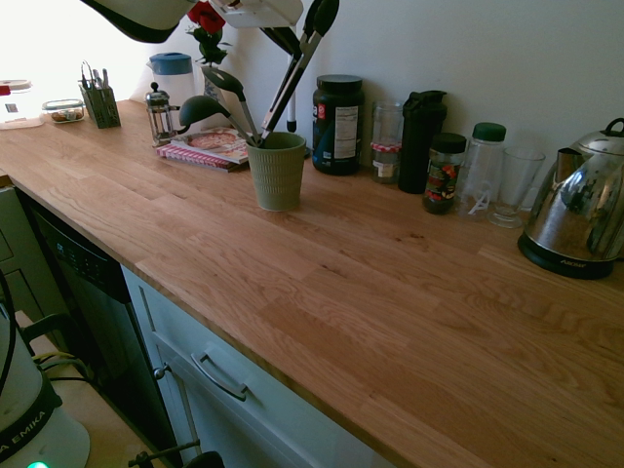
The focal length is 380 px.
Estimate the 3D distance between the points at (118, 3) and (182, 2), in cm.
7.8
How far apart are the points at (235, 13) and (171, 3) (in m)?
0.196
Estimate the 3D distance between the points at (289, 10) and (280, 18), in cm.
2.0
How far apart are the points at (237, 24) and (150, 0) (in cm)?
24.5
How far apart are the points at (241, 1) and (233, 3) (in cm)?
3.0
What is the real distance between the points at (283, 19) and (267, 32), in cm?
11.0
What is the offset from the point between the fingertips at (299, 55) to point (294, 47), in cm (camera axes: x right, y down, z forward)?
-0.8, -0.3, -2.5
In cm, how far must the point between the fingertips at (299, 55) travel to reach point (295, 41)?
3.2
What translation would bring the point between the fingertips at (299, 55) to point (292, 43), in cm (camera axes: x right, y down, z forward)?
-1.2, -0.6, -3.2
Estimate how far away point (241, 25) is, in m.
0.703
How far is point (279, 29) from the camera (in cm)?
66.9
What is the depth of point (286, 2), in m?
0.576
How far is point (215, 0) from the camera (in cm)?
59.7
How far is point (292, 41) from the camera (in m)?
0.703
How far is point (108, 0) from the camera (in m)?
0.475
